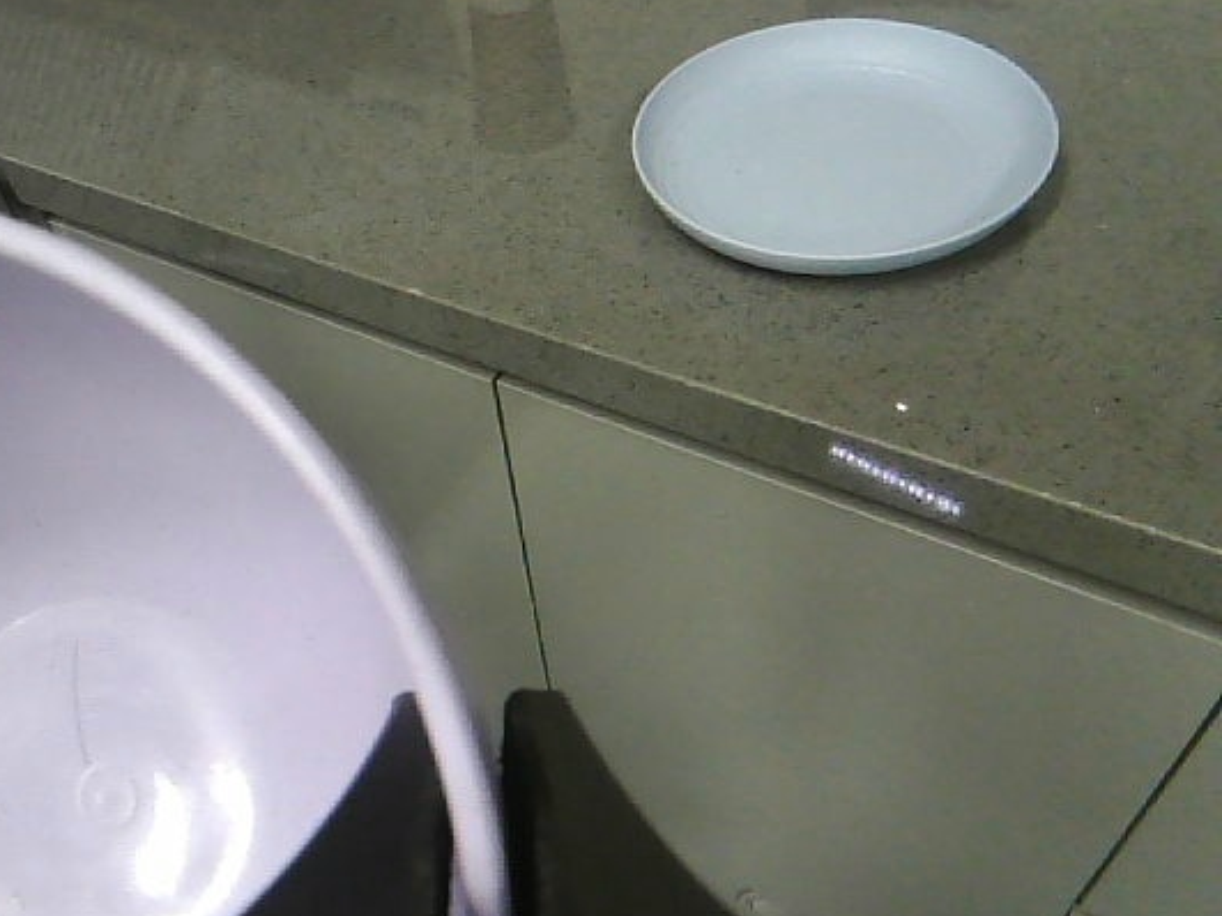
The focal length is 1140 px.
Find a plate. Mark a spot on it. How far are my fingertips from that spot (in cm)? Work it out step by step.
Where the fingertips would meet: at (484, 771), depth ≈ 12.0 cm
Plate: at (845, 146), depth ≈ 64.5 cm
Ahead = object depth − fingertip depth = 64.5 − 12.0 = 52.5 cm
Right of the fingertips ≈ 20.3 cm
Down from the fingertips ≈ -22.1 cm
Total distance = √(ahead² + right² + down²) = √(52.5² + 20.3² + (-22.1)²) = 60.5 cm
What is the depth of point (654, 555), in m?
0.698
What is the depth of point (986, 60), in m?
0.643
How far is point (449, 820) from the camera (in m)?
0.093
